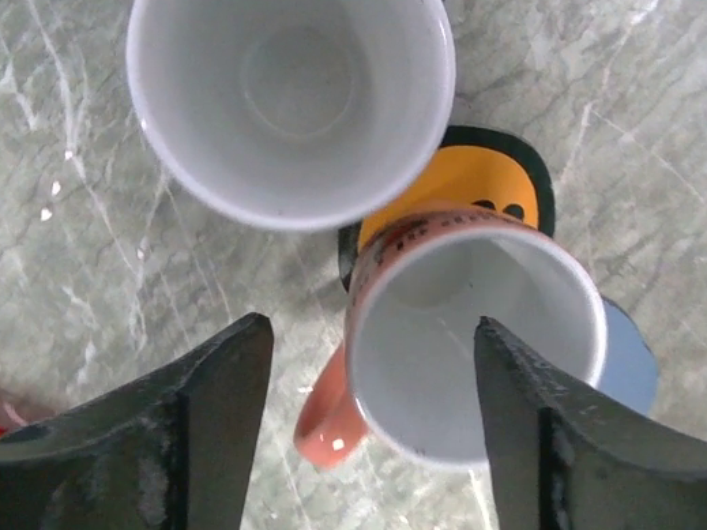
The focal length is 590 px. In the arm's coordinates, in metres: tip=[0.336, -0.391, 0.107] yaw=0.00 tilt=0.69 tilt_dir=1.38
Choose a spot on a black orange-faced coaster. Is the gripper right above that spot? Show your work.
Black orange-faced coaster: at (486, 170)
Spot straight below the gripper: (370, 324)
Error right in the image ≈ 0.054 m
Error up in the image ≈ 0.033 m
Image right, in the arm's axes = (cos(yaw), sin(yaw)) = (cos(0.00), sin(0.00)) = (1.000, 0.000)
Image up, in the arm's axes = (-sin(yaw), cos(yaw)) = (0.000, 1.000)
Move = error right × image right + error up × image up = 0.054 × (1.000, 0.000) + 0.033 × (0.000, 1.000) = (0.054, 0.033) m
Target = tip + move = (0.336, -0.391) + (0.054, 0.033) = (0.390, -0.358) m
Distance to move = √(0.054² + 0.033²) = 0.063 m
Lined up (within 0.02 m)? 0.063 ≥ 0.02, so no
